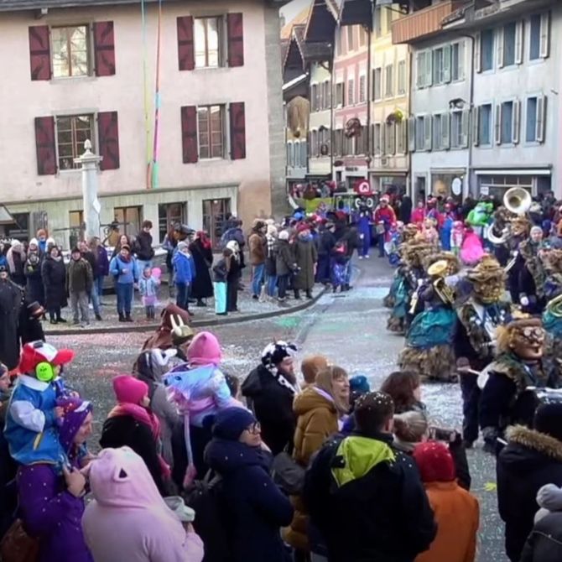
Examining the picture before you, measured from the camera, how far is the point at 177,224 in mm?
31984

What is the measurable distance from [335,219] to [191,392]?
1915cm

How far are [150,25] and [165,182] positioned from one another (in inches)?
193

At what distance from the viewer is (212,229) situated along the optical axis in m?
33.6

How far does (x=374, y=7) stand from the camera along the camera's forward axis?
51531 millimetres

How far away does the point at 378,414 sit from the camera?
470 centimetres

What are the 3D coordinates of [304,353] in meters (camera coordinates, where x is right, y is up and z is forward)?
(0.37, -1.12, 15.58)

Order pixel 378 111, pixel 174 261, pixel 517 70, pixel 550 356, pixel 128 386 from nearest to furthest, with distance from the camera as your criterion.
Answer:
1. pixel 128 386
2. pixel 550 356
3. pixel 174 261
4. pixel 517 70
5. pixel 378 111

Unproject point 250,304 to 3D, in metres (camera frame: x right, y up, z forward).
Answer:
(-0.64, -0.50, 21.06)

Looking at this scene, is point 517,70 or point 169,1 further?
point 517,70

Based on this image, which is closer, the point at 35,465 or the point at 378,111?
the point at 35,465

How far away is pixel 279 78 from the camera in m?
32.8

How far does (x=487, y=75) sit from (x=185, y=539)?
3764 cm

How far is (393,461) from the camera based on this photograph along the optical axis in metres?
4.56

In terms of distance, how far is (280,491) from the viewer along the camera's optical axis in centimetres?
503

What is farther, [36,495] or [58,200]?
[58,200]

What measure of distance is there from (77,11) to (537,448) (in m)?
28.4

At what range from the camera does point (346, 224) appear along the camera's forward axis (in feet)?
83.9

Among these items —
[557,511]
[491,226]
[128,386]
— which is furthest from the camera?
[491,226]

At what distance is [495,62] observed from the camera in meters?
39.2

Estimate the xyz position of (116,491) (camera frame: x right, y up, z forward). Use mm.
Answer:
(-692, -882, 4219)

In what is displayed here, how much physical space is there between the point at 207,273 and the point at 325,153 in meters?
40.5

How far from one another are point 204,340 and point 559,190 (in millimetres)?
29579
